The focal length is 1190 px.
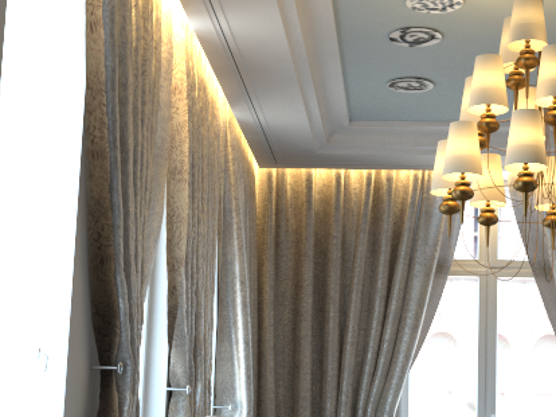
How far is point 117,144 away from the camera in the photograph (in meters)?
6.78

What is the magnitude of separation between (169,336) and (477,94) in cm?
309

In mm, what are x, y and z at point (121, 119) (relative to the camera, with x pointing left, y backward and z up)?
(912, -6956, 518)

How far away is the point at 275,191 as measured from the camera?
521 inches

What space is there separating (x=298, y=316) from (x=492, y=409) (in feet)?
7.60

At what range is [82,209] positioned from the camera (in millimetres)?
6707

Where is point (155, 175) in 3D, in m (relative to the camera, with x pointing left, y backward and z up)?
(0.84, -8.16, 0.22)

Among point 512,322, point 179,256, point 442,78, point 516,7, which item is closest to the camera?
point 516,7

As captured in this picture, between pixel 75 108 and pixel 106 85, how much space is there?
0.73 ft

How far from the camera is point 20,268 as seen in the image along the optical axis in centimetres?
656

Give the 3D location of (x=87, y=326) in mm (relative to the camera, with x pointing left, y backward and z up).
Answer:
(1100, -6852, -681)

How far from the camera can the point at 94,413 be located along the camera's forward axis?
23.1ft

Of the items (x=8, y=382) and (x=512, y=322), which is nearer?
(x=8, y=382)

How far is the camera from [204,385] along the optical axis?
946cm

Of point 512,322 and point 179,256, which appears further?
point 512,322

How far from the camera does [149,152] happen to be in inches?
300

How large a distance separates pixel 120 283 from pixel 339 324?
6.10 meters

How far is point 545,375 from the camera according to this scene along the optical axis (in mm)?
19088

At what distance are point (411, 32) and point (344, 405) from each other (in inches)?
177

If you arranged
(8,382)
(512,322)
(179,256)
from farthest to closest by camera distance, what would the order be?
(512,322) > (179,256) > (8,382)

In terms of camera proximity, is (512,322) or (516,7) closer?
(516,7)

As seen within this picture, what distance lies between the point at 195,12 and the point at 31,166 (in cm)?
236

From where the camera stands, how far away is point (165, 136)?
327 inches
